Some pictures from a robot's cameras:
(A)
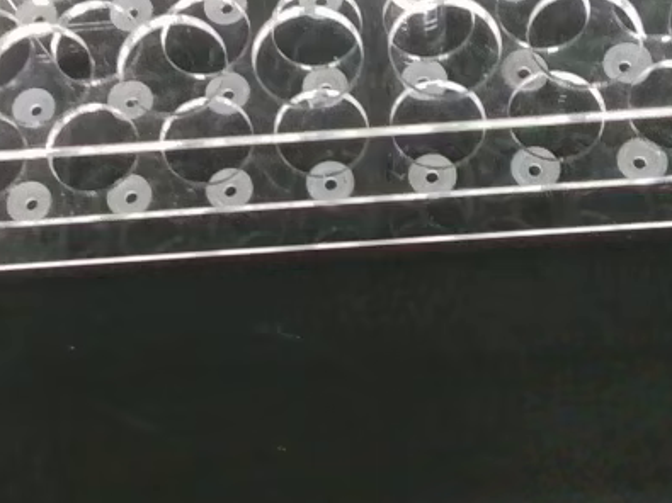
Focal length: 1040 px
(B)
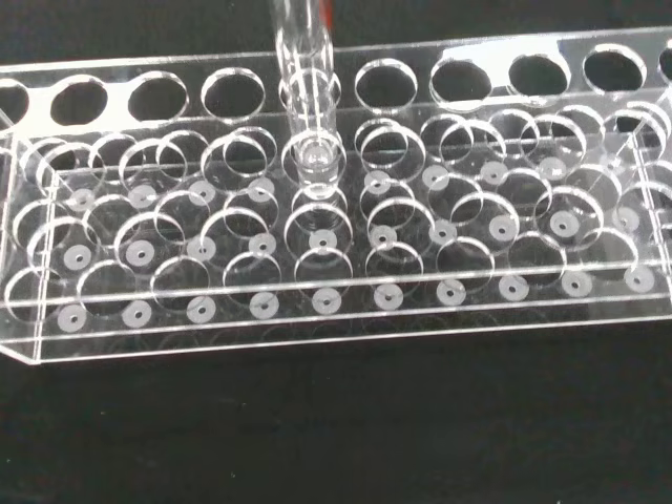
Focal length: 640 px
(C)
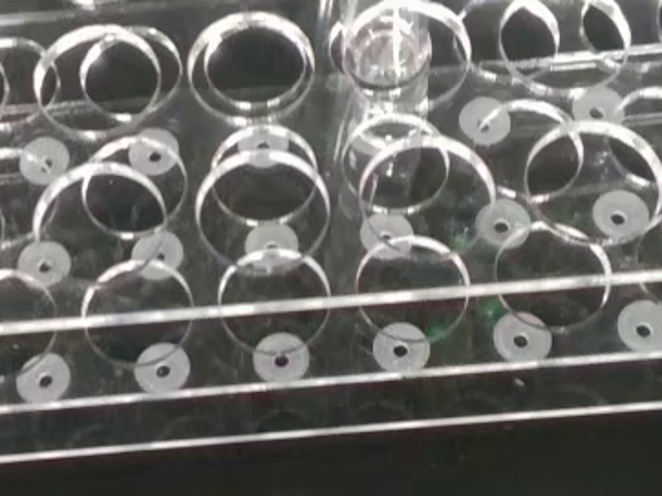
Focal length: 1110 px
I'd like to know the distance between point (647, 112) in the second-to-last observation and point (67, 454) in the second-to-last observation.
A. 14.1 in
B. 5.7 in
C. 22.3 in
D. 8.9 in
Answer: D
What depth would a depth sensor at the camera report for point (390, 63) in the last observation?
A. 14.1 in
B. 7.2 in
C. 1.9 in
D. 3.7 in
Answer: B
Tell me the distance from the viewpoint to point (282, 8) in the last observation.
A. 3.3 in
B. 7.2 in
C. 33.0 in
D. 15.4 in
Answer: B
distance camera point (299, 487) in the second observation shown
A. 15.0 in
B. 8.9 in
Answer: B
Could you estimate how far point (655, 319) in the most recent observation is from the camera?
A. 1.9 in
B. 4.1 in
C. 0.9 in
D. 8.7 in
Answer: D
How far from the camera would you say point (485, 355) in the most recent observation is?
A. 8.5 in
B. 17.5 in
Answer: A
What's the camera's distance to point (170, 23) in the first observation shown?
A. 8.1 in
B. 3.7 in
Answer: A
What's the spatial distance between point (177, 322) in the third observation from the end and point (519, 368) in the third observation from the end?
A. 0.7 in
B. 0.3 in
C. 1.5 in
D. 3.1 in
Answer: D
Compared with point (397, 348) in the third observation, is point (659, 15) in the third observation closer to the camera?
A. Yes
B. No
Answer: A
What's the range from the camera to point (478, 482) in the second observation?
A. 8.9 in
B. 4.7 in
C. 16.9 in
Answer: A
